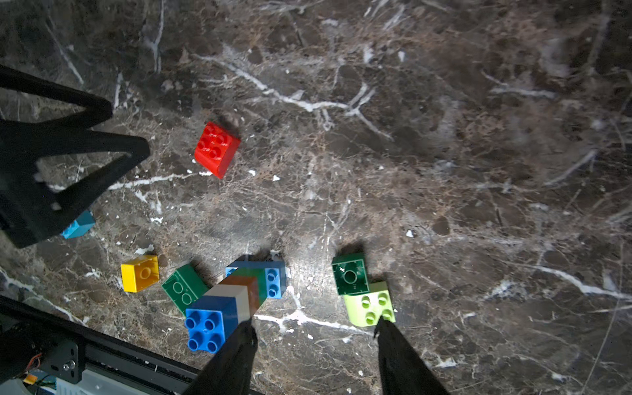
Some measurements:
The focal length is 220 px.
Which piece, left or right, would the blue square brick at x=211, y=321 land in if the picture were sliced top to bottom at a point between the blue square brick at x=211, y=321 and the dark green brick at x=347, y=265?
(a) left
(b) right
(a) left
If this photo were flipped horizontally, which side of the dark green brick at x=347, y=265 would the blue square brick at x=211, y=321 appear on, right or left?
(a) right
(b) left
(a) right
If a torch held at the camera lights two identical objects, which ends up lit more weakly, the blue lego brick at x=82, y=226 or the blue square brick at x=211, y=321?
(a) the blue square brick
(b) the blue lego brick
(b) the blue lego brick
